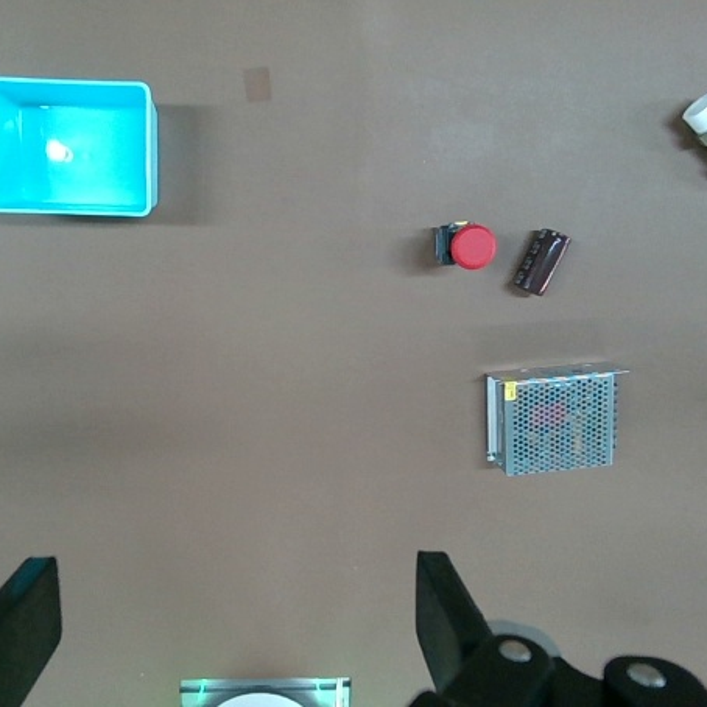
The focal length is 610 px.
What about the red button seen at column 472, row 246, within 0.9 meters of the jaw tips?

yep

